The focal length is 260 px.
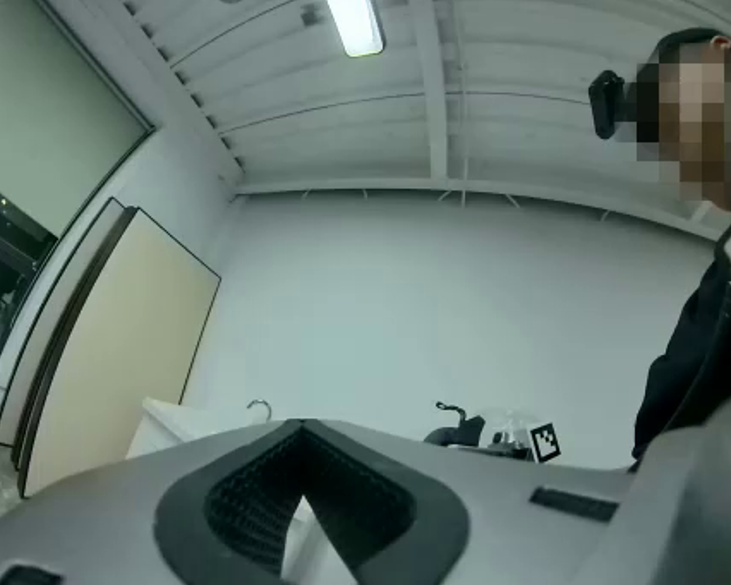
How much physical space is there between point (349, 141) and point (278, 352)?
1.730 meters

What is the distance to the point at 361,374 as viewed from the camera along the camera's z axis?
144.4 centimetres

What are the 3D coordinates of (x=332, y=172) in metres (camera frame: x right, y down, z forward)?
(-0.262, -1.059, 2.153)

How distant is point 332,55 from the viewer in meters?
1.365

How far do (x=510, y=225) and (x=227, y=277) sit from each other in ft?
7.435

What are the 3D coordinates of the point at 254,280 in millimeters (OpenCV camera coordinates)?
(-886, -100, 1955)

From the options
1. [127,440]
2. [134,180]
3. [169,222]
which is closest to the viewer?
[127,440]

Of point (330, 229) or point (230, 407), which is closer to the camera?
point (230, 407)

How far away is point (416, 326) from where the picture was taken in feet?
5.033

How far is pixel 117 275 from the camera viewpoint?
3.616 ft

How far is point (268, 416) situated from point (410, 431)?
82.6 cm

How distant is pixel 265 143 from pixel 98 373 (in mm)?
2314

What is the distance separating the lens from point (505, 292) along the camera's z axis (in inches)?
60.55

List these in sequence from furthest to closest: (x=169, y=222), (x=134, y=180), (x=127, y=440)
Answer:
(x=169, y=222)
(x=134, y=180)
(x=127, y=440)

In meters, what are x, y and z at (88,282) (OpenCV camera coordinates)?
(-1.590, -0.067, 0.971)

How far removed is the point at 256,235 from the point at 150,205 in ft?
3.258

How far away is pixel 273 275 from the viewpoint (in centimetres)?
194.5

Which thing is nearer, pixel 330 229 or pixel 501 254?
pixel 501 254

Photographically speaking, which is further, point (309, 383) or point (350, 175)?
point (350, 175)

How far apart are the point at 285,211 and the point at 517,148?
1.964 m

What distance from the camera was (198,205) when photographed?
82.68 inches

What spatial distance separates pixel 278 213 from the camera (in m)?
2.319

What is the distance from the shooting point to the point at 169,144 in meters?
1.685
